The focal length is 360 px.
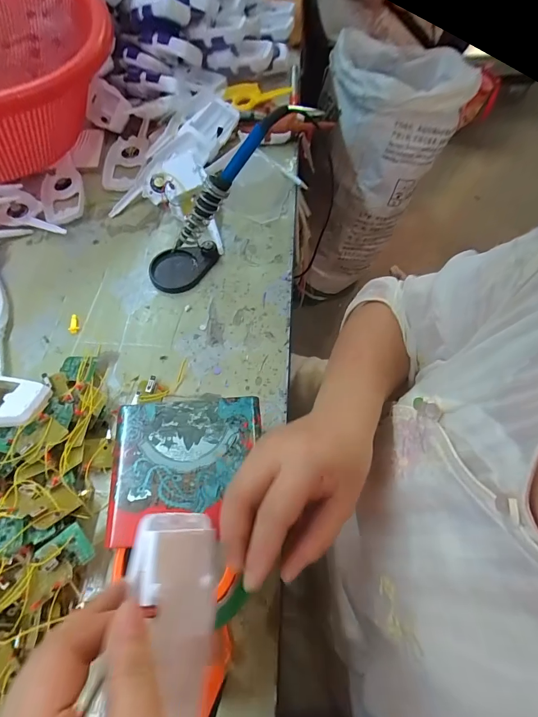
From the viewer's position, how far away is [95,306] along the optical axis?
45.7 cm

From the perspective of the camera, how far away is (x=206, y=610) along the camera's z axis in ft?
0.714

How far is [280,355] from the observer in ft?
1.394

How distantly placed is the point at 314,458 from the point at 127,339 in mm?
308

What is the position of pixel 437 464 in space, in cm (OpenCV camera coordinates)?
(11.7, 7.4, 25.1)

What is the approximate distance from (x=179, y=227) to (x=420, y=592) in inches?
19.33

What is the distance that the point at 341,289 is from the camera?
124.1cm

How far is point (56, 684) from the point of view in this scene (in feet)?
0.443

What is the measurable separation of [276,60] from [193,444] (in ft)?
2.318

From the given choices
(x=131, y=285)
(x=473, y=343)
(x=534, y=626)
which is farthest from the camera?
(x=131, y=285)

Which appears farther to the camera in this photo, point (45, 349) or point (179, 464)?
point (45, 349)

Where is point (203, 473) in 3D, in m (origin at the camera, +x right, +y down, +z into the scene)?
(-0.050, 0.088, 0.277)

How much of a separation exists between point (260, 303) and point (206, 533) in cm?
29.3

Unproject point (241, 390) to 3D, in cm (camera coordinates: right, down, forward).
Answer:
(-3.1, 3.6, 40.9)

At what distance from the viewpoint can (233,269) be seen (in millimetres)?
487

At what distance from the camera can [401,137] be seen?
82.6 centimetres

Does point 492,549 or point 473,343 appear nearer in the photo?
point 492,549

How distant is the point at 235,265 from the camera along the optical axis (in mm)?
491

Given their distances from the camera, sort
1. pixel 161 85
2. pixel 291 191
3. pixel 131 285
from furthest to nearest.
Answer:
pixel 161 85 > pixel 291 191 > pixel 131 285

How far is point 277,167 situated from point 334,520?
1.659 feet

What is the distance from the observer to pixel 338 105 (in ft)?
2.801

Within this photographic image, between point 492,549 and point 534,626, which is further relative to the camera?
point 492,549

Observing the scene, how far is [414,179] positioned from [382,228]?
0.148m
